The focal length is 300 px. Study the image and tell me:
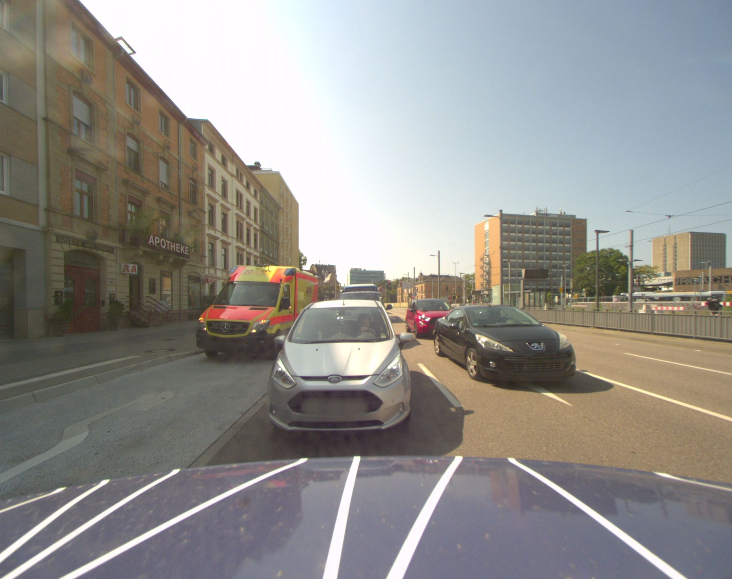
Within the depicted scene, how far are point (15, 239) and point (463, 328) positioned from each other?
16607 millimetres

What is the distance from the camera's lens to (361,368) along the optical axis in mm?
3405

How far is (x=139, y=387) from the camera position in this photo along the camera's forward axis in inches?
215

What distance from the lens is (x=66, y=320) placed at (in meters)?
12.5

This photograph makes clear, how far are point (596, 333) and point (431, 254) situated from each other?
31.5 m

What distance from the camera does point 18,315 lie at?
37.9 feet

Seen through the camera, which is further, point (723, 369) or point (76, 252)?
point (76, 252)

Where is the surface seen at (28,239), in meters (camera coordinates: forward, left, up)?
(11.78, 13.58, 1.99)

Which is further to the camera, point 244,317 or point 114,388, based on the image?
point 244,317

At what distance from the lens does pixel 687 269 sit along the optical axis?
2450 inches

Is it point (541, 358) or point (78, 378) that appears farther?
point (78, 378)

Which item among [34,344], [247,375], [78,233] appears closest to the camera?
[247,375]

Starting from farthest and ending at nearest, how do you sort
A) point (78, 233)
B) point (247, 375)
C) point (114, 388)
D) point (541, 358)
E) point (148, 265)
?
point (148, 265) → point (78, 233) → point (247, 375) → point (114, 388) → point (541, 358)

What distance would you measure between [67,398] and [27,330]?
11.2m

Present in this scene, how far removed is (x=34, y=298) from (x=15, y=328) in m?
1.31

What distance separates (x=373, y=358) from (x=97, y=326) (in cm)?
1787

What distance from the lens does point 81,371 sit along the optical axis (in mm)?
6190

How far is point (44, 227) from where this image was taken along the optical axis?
12.4 metres

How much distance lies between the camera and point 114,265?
51.6 feet

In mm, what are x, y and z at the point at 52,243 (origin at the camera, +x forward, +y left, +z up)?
(12533, 13363, 1960)

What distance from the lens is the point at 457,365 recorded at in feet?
21.8

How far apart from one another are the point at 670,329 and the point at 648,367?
17.6 feet

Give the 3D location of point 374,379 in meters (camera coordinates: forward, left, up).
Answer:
(3.28, -0.09, -0.99)
